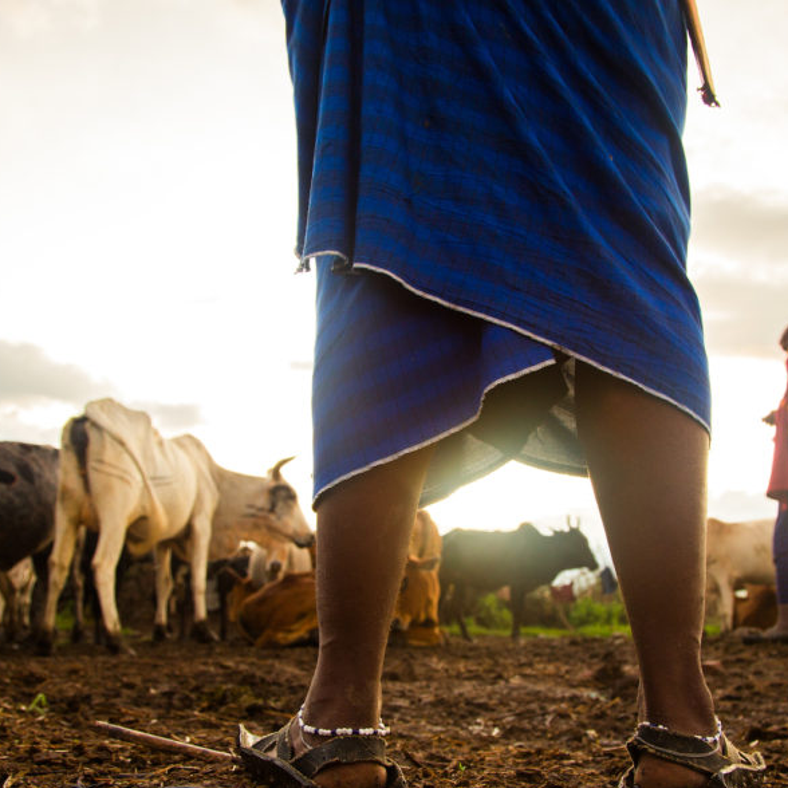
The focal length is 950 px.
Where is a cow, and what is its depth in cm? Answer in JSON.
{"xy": [156, 511], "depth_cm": 482.0}
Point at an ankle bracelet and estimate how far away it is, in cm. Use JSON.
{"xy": [341, 731], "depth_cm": 105.5}
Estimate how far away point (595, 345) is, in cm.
105.3
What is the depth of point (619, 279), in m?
1.083
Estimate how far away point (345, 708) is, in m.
1.064
